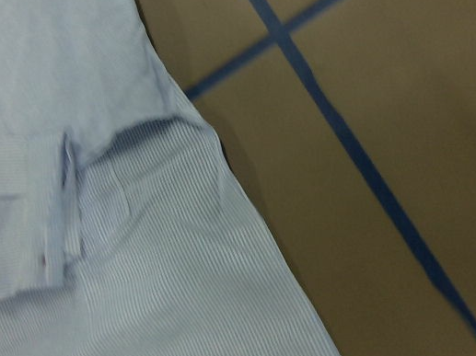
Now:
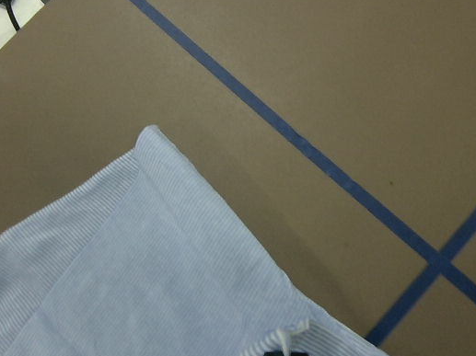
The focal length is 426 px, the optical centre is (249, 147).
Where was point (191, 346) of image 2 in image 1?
[56, 66]
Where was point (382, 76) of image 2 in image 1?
out of view
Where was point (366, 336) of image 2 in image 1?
[194, 83]
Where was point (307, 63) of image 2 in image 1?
out of view
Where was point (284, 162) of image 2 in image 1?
out of view
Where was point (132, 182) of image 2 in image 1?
out of view
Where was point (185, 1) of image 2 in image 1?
out of view
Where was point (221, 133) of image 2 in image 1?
out of view
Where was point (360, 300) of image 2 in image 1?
[199, 53]
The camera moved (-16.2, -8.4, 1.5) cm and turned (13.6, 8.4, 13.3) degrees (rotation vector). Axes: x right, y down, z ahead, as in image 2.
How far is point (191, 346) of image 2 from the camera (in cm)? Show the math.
Same point in image 1: (56, 66)
Lens distortion: small
Corrected for the turn = (56, 66) rotated by (-13.6, -8.4, -13.3) degrees = (-27, 223)
Shift in x = -27 - 191 = -218 px
Pixels from centre = -27 - 249 = -276 px
Depth = (focal length * move right - pixels from centre * move ahead) / shift = (426 * (-16.2) - (-276) * 1.5) / (-218) = (-6901.2 - (-414)) / (-218) = -6487.2 / (-218) = 29.8 cm
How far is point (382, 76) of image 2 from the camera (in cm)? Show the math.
Same point in image 1: out of view, so can't triangulate
Depth ~ 32.9 cm
